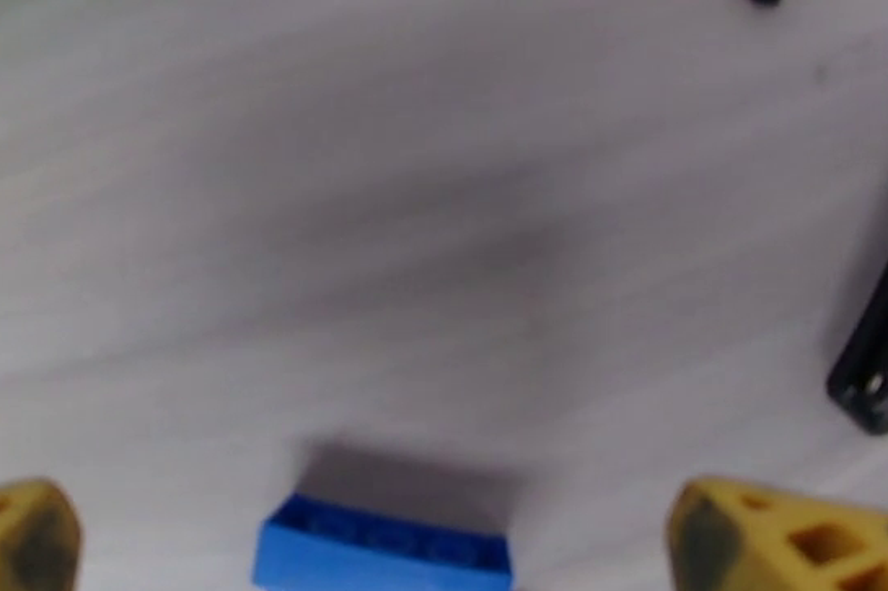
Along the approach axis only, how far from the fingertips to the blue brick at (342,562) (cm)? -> About 3.1 cm.
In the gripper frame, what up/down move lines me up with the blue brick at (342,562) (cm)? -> 5.9 cm down.
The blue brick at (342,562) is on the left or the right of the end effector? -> Left.
